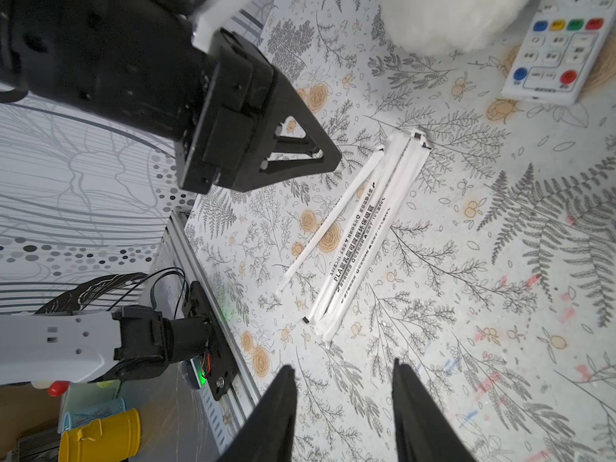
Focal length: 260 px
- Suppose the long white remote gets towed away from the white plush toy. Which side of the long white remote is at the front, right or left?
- Right
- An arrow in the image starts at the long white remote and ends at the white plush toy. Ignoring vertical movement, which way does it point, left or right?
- Left
